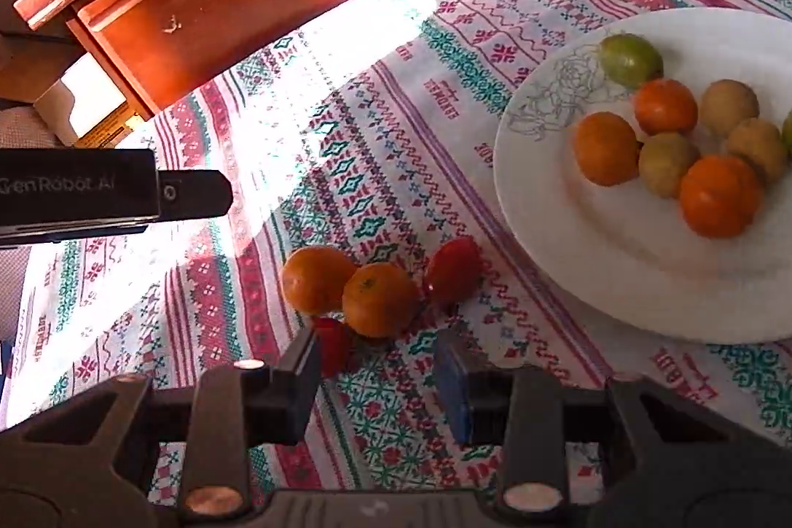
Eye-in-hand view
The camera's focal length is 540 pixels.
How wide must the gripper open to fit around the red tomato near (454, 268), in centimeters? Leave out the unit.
2.2
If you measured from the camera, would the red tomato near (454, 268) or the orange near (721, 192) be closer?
orange
